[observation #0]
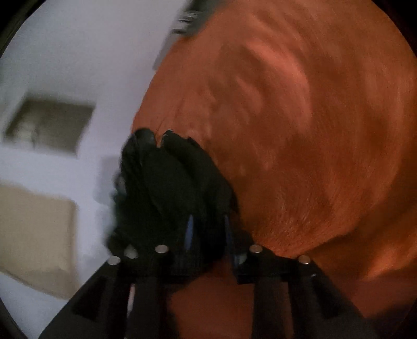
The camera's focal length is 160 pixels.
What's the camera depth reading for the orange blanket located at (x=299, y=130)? 13 cm
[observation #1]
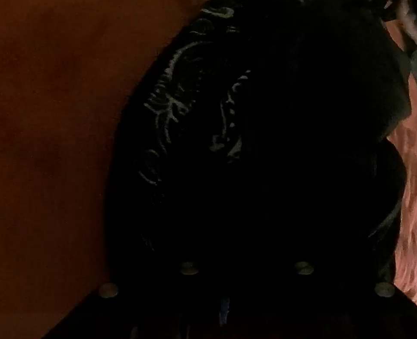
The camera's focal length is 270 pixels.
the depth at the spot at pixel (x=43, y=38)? 12 cm
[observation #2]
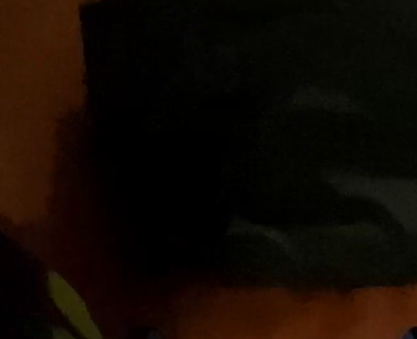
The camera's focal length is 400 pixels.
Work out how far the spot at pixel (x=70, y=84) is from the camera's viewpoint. 25 cm
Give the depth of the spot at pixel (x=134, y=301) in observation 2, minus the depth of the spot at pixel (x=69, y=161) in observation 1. 7 cm
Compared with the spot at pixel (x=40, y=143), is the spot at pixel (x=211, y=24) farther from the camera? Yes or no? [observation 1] yes
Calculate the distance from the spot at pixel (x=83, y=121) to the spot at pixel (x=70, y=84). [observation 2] 3 cm
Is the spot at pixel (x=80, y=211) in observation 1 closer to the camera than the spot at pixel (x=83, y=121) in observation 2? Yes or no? yes
